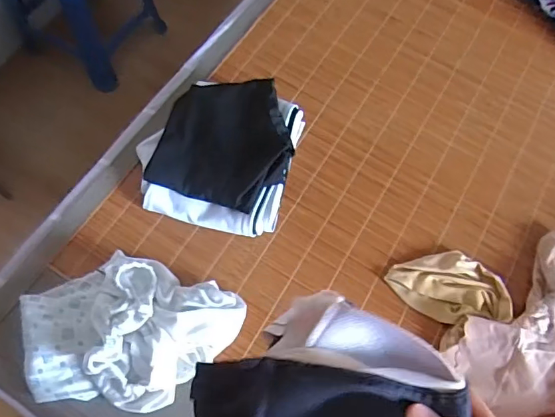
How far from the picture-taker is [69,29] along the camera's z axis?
140.6 cm

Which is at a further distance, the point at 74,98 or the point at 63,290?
the point at 74,98

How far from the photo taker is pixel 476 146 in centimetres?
89.7

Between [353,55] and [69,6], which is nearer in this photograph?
[353,55]

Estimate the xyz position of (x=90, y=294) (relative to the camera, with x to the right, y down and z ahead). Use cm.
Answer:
(-27.6, 12.7, 69.7)

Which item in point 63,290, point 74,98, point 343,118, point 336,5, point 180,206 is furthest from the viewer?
point 74,98

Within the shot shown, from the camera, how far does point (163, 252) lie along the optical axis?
773 mm

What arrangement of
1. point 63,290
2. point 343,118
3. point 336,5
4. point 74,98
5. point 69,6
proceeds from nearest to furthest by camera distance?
point 63,290 → point 343,118 → point 336,5 → point 69,6 → point 74,98

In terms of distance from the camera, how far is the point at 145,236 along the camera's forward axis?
0.778 meters

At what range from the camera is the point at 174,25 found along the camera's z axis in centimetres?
168.5

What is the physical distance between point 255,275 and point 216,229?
0.098 meters

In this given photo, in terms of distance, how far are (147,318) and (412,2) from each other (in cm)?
85.3

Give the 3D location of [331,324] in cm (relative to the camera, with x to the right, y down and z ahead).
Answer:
(3.8, 8.2, 33.8)

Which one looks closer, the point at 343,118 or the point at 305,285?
the point at 305,285

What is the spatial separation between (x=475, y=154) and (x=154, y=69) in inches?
46.00

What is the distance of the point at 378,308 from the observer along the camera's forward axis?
749 mm

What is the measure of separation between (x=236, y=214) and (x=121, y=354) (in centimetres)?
26.8

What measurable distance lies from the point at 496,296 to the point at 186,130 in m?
0.574

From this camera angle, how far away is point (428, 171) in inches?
33.92

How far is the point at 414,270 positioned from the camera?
2.553 feet

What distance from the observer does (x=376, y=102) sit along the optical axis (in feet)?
3.052

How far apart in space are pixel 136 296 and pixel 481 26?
908 mm

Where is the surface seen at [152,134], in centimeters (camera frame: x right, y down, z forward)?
(-21.9, -12.8, 82.6)
